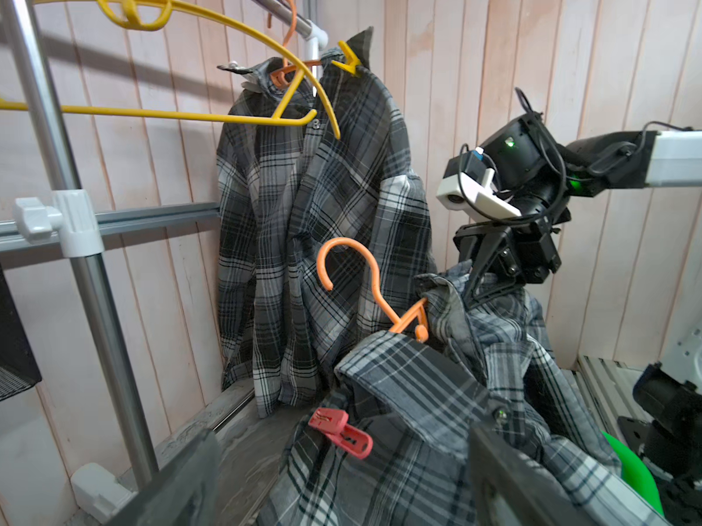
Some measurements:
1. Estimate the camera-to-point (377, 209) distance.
The camera is separated from point (377, 209) by 38.6 cm.
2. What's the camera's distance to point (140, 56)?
In this image, the depth of point (140, 56) is roughly 45.6 cm.
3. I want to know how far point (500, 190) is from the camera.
Point (500, 190) is at a depth of 34.7 cm.
